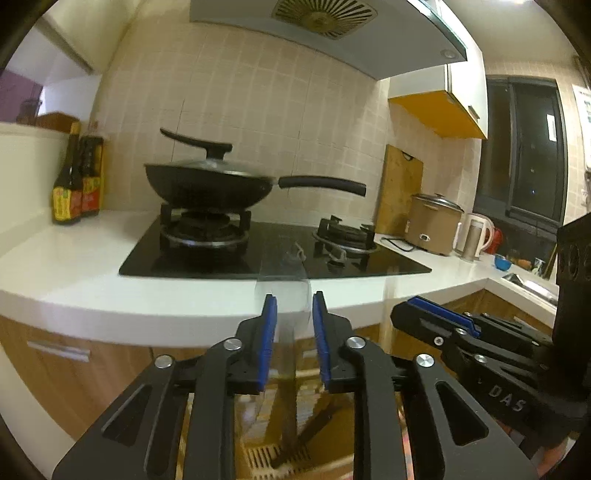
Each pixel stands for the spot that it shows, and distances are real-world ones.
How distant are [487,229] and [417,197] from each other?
544 mm

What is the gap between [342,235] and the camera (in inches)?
26.46

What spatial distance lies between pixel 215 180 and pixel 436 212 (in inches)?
34.19

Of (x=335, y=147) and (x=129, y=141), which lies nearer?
(x=129, y=141)

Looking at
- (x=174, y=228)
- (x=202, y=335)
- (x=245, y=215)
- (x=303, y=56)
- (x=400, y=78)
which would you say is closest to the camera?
(x=202, y=335)

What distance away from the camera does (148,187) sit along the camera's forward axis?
657 mm

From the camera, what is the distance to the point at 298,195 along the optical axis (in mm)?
907

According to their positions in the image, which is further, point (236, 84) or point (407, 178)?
point (407, 178)

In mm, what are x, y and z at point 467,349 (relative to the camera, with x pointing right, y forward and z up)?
(85, 80, -52)

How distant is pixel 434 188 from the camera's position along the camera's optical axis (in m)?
1.245

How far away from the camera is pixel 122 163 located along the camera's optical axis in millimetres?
586

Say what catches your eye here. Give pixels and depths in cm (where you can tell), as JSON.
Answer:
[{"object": "black lidded wok", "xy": [211, 185], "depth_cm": 38.7}, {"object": "black glass gas hob", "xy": [273, 259]}, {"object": "beige rice cooker", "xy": [434, 225], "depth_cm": 84.3}, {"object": "white countertop", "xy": [92, 292]}, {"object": "slatted wooden rack", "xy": [266, 456]}]

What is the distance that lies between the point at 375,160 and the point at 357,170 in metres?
0.128

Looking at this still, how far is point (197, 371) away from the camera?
0.219ft

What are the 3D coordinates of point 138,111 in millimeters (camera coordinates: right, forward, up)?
(-548, 548, 467)

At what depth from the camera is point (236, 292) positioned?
0.310 m

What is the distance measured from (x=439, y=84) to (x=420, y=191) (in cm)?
65.8

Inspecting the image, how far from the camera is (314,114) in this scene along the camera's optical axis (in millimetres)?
817
